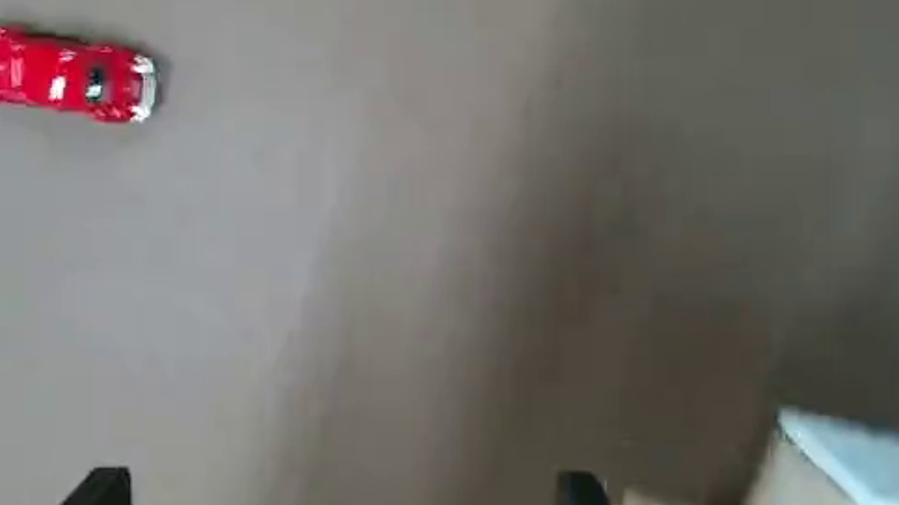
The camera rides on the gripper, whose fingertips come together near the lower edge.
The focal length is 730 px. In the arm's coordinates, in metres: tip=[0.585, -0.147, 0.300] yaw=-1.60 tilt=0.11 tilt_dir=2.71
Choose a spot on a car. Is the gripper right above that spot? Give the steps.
Car: pixel (62, 73)
Where the gripper would land: (401, 220)
Error right in the picture ≈ -0.187 m
Error up in the picture ≈ 0.091 m
Picture right, in the arm's axes = (cos(yaw), sin(yaw)) = (cos(-1.60), sin(-1.60)) = (-0.029, -1.000)
Picture up, in the arm's axes = (-sin(yaw), cos(yaw)) = (1.000, -0.029)
Move = error right · picture right + error up · picture up = -0.187 · (-0.029, -1.000) + 0.091 · (1.000, -0.029) = (0.096, 0.184) m
Target = tip + move = (0.585, -0.147) + (0.096, 0.184) = (0.681, 0.037) m
Distance to move = √(0.096² + 0.184²) = 0.208 m
Lined up (within 0.02 m)? 0.208 ≥ 0.02, so no
